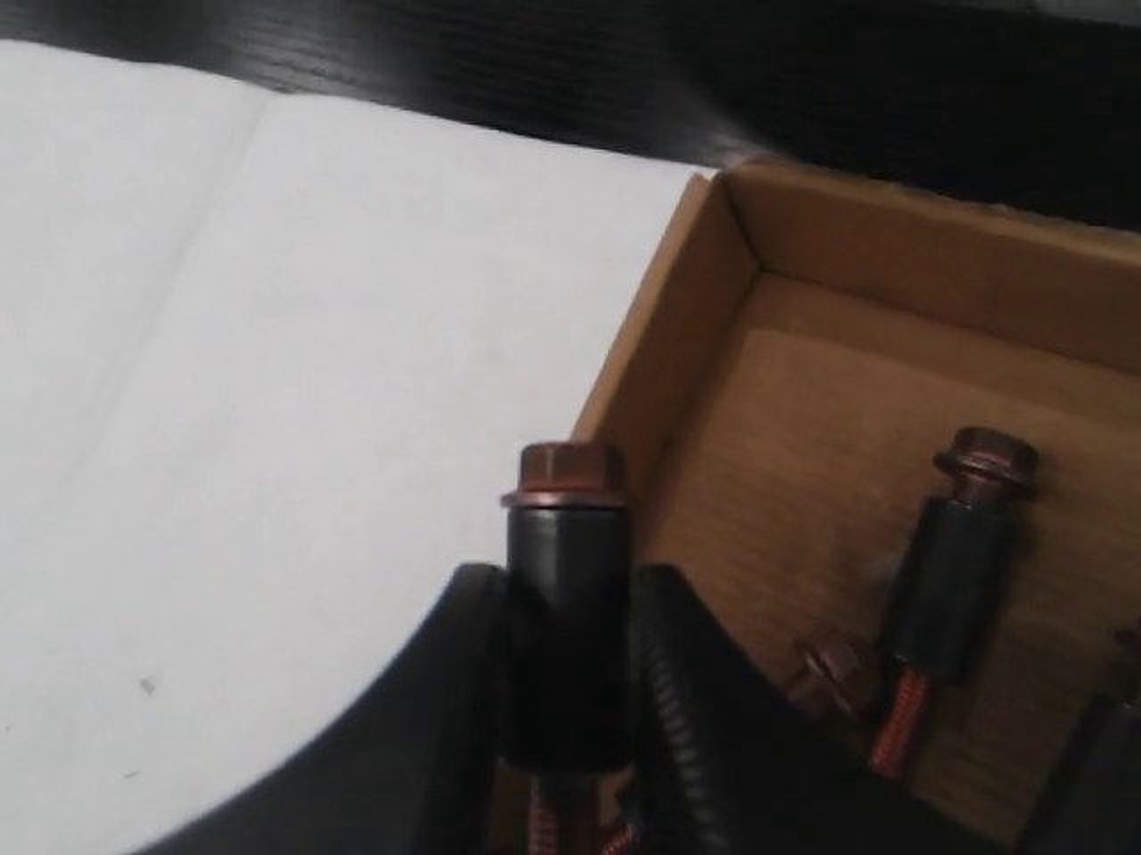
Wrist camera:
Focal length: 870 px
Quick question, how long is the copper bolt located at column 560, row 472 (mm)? Maybe 13 millimetres.
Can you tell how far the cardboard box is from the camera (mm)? About 212 millimetres from the camera.
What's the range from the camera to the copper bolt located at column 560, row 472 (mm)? Depth: 111 millimetres.
